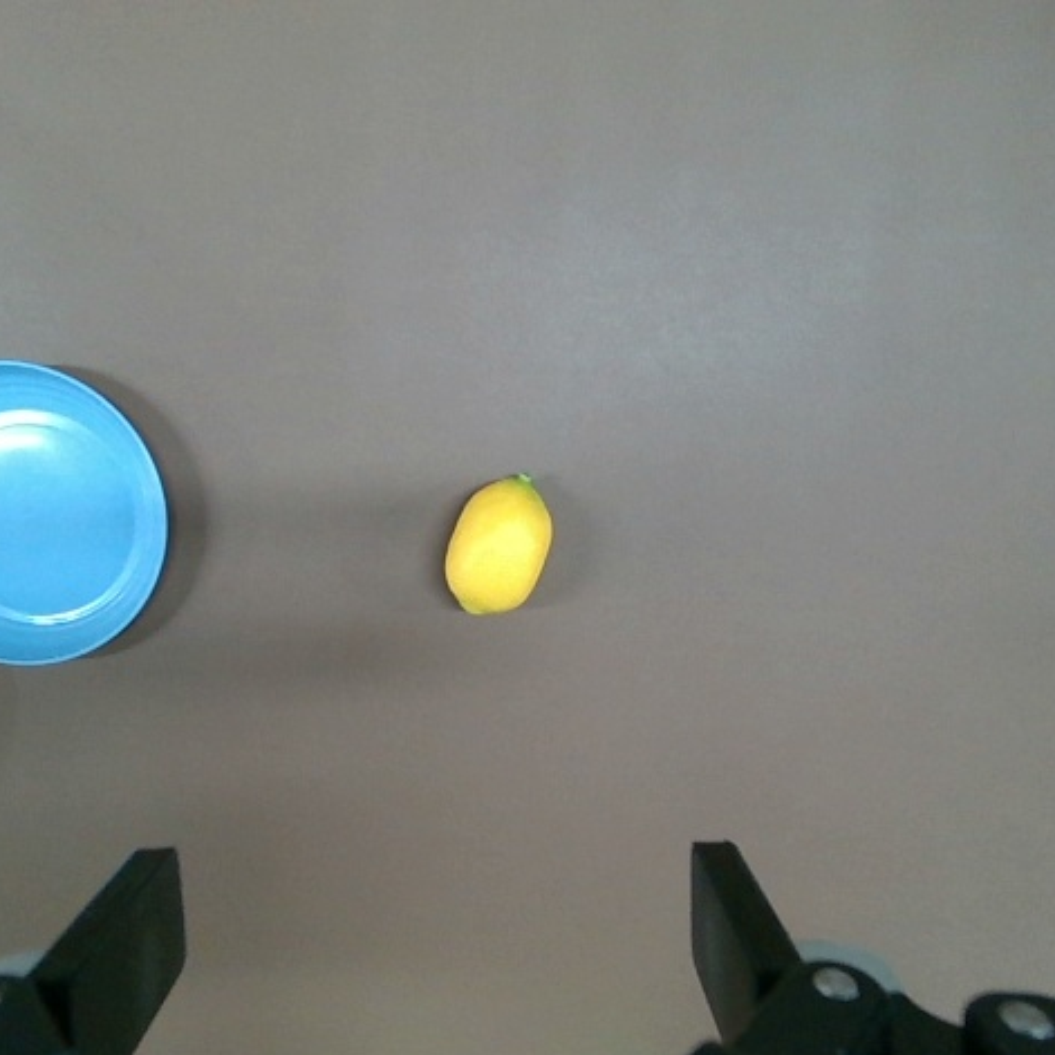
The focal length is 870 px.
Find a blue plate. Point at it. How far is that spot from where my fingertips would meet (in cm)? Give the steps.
Where the fingertips would meet: pixel (439, 856), depth ≈ 16.4 cm
Blue plate: pixel (10, 491), depth ≈ 57.3 cm
Forward = object depth - fingertip depth = 57.3 - 16.4 = 40.9 cm
Right of the fingertips ≈ -31.3 cm
Down from the fingertips ≈ -9.3 cm
Distance = √(forward² + right² + down²) = √(40.9² + (-31.3)² + (-9.3)²) = 52.3 cm
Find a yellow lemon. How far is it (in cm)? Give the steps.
Pixel: (498, 549)
Opposite edges: (474, 613), (526, 475)
Size in pixels = √((526 - 474)² + (613 - 475)²) = 147 px
Actual size ≈ 9.4 cm
Depth = focal length · actual size / size in pixels = 870 · 9.4 / 147 = 55.6 cm
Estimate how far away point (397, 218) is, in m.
0.555
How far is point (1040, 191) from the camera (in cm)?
54.9
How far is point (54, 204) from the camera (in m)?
0.556
